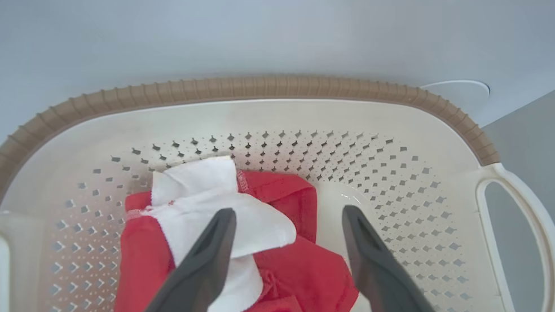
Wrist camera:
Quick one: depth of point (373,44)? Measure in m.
0.192

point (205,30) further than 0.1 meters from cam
Yep

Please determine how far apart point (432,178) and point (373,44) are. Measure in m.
0.101

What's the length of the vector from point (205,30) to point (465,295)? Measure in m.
0.227

